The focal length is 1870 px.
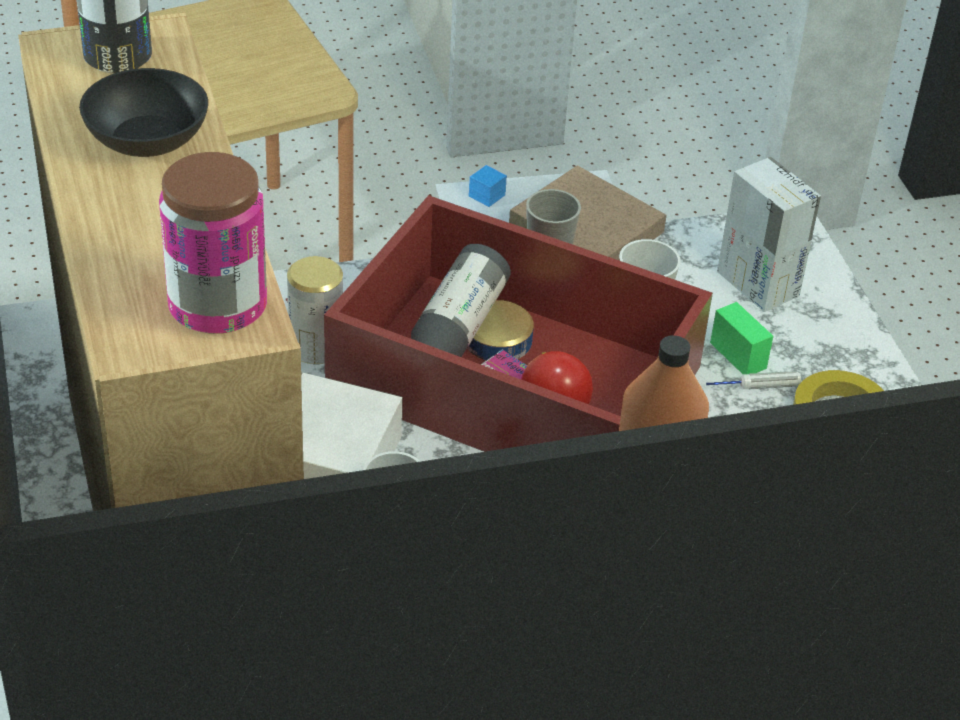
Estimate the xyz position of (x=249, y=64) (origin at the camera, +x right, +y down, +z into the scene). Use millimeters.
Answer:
(-416, -533, 3365)

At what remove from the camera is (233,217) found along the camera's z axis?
1472 millimetres

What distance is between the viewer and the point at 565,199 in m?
2.35

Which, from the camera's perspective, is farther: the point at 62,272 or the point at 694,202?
the point at 694,202

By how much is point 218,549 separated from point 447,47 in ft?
8.53

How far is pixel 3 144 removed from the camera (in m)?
3.92

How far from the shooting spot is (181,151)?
1.73m

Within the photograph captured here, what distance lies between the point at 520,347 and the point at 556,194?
0.22m

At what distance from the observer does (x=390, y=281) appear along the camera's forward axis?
2.27 metres

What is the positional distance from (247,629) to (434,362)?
548 millimetres

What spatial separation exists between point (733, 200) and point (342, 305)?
528 mm

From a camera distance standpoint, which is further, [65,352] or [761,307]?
[761,307]

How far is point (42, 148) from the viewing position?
5.728 ft

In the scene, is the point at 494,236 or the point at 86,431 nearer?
the point at 86,431

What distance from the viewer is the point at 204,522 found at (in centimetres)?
153.5

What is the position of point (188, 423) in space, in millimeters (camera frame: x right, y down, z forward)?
(-243, 53, 1558)

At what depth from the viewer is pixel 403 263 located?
7.505ft
